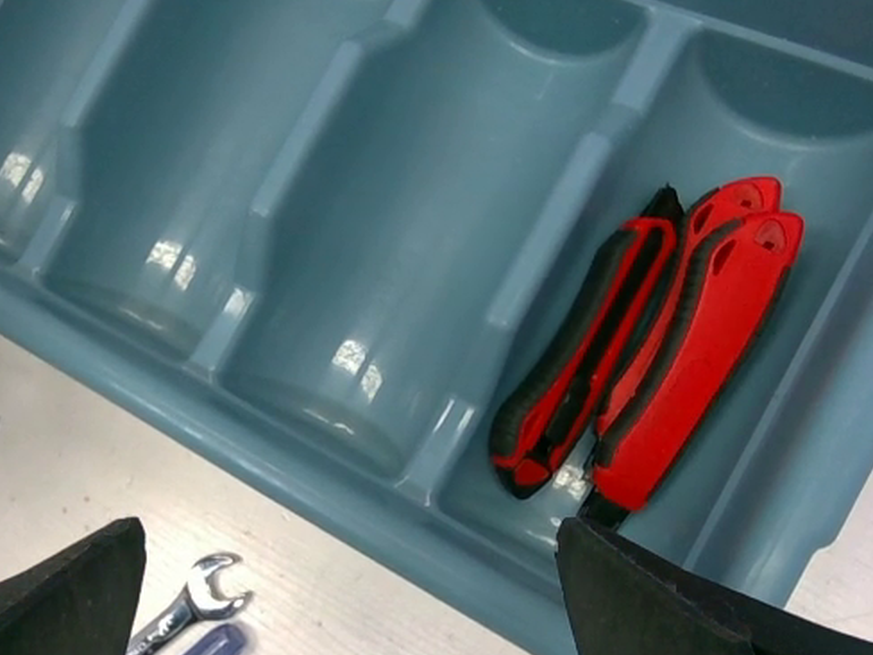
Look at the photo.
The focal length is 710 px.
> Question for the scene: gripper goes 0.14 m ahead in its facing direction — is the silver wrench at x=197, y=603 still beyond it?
no
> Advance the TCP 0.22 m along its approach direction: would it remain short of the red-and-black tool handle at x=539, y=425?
no
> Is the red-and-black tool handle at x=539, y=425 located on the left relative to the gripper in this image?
no
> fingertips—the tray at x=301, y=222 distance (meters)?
0.227 m
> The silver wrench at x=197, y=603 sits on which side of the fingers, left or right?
left
